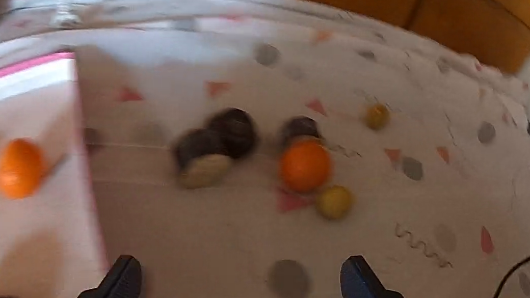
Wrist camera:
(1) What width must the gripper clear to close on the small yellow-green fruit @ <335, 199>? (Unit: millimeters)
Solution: 27 mm
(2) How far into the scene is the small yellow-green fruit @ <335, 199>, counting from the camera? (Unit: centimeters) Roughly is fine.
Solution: 22 cm
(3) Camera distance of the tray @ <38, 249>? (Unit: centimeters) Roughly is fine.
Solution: 17 cm
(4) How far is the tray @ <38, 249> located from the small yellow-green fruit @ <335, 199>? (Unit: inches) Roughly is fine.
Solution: 8 in
